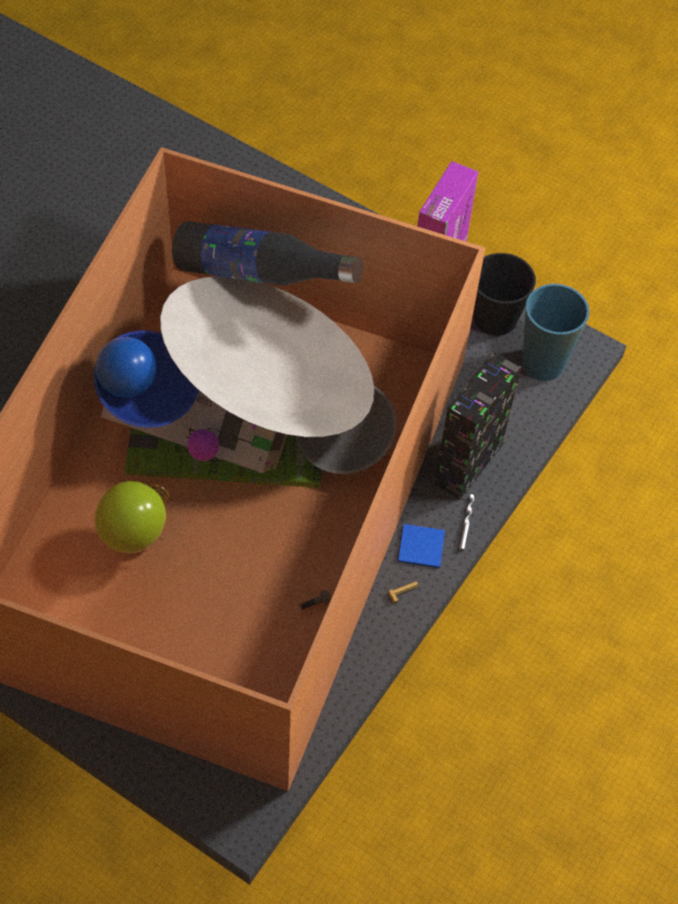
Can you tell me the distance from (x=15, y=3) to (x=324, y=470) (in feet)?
6.215

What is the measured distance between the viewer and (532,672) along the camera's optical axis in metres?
2.440

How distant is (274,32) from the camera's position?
321.9cm

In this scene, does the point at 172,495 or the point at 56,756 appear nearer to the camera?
the point at 172,495

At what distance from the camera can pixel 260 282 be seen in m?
1.737

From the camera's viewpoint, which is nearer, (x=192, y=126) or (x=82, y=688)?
(x=82, y=688)

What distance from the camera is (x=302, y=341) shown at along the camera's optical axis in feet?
5.851

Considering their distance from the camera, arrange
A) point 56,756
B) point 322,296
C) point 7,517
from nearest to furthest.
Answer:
point 7,517
point 322,296
point 56,756

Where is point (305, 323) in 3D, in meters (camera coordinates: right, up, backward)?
(-0.041, 0.155, -1.797)

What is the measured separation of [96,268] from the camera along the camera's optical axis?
1.660 m

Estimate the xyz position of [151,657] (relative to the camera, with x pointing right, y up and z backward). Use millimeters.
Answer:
(-177, -193, -1403)

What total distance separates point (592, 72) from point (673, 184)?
0.341 metres

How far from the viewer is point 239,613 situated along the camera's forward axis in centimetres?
167.0

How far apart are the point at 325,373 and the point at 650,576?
1004mm

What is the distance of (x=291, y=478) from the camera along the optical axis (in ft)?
5.753

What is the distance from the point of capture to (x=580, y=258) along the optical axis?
2.914 m

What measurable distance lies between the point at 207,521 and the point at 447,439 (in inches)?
11.60
